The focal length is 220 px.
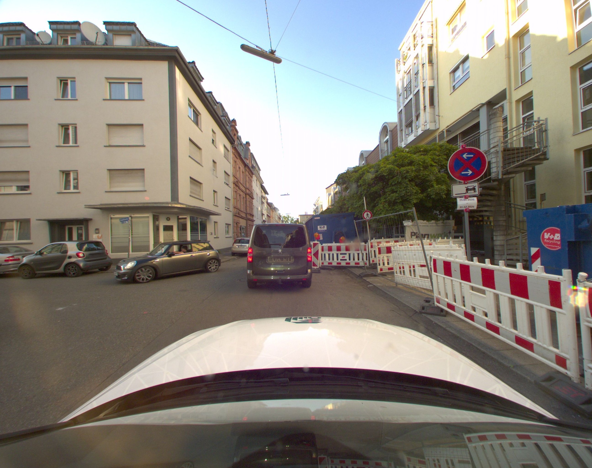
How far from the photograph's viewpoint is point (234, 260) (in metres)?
14.7

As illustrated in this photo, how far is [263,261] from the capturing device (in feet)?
19.4

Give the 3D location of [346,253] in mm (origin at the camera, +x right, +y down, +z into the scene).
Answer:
(2414, 1100, 11539)

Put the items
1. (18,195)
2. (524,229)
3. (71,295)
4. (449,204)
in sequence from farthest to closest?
(18,195) → (449,204) → (71,295) → (524,229)

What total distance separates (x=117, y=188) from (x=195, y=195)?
4.46 m

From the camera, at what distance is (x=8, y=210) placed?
42.7 ft

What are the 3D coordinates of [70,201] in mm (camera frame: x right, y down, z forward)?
(-13575, -1825, 13093)

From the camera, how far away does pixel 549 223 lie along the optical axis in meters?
3.23

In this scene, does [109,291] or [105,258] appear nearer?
[109,291]

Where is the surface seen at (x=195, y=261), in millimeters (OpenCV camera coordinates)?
(-4230, 1137, 8971)

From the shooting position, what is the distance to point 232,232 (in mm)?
25321

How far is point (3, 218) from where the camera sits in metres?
12.9

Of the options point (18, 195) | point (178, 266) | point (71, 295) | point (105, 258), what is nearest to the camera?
point (71, 295)

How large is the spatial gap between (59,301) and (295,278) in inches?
242

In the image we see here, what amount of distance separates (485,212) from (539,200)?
239 cm

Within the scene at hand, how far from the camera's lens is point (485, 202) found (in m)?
8.25

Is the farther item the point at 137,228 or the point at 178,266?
the point at 137,228

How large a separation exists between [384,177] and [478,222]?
4.24 meters

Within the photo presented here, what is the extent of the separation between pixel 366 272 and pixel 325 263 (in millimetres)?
2538

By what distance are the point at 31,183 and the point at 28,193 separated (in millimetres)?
673

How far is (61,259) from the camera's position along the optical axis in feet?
30.7

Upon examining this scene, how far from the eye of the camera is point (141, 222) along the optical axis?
1343 cm

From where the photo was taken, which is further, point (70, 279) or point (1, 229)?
point (1, 229)
